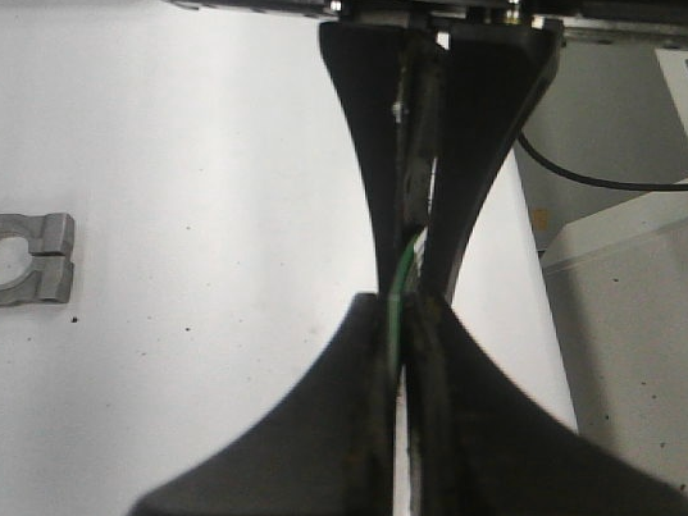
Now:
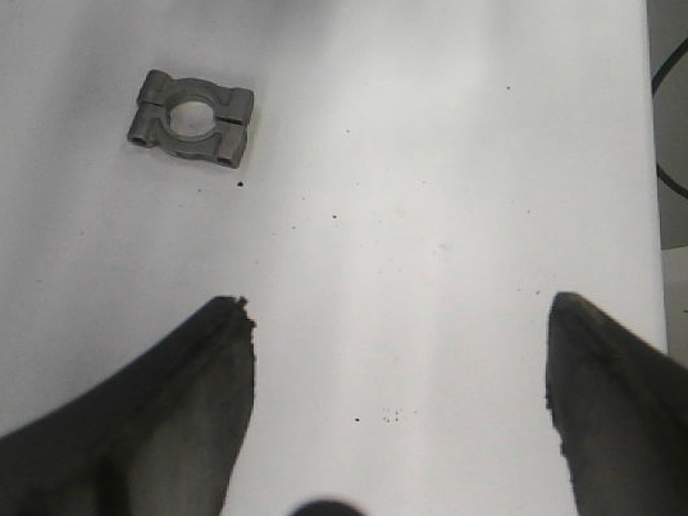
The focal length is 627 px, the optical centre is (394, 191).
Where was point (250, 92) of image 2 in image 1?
[65, 215]
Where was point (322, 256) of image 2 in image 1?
[181, 378]
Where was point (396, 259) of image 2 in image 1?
[264, 358]
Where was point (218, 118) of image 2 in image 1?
[33, 253]
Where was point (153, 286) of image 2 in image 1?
out of view
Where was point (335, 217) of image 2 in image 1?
[188, 329]
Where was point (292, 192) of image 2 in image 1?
[136, 313]
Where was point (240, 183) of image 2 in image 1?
[73, 319]
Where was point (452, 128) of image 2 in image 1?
[302, 196]
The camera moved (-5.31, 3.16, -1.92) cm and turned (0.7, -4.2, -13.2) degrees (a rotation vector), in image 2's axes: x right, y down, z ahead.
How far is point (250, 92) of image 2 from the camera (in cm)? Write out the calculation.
Same point in image 1: (65, 215)
Lens distortion: small
Without the rotation = (65, 215) rotated by (-0.7, 4.2, 13.2) degrees = (123, 154)
Shift in x = 123 - 250 = -127 px
Pixels from centre = 123 - 394 = -271 px
Depth = (focal length × move right - pixels from centre × move ahead) / shift = (627 × (-5.31) - (-271) × (-1.92)) / (-127) = (-3329.37 - 520.32) / (-127) = -3849.69 / (-127) = 30.3 cm
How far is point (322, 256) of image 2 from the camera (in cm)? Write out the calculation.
Same point in image 1: (181, 378)
Lens distortion: small
Without the rotation = (181, 378) rotated by (-0.7, 4.2, 13.2) degrees = (193, 334)
Shift in x = 193 - 322 = -129 px
Pixels from centre = 193 - 394 = -201 px
Depth = (focal length × move right - pixels from centre × move ahead) / shift = (627 × (-5.31) - (-201) × (-1.92)) / (-129) = (-3329.37 - 385.92) / (-129) = -3715.29 / (-129) = 28.8 cm
